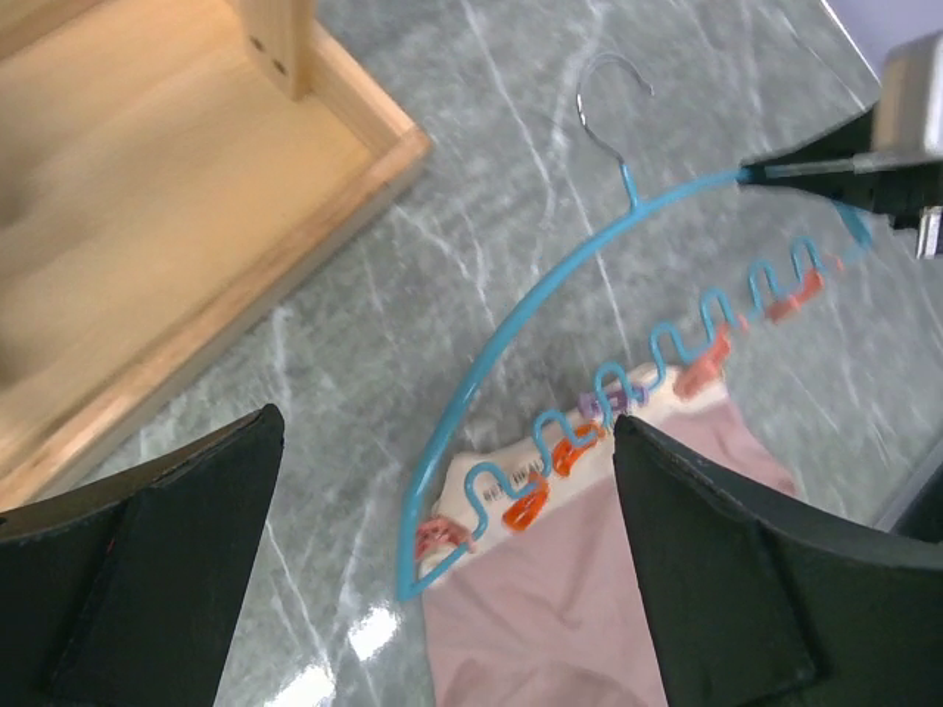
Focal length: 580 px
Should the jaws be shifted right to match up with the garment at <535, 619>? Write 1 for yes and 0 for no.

1

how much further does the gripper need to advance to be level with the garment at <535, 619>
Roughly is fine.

Approximately 3 cm.

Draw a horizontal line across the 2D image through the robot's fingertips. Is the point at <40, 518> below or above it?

Below.

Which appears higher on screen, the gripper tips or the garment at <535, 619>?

The gripper tips.

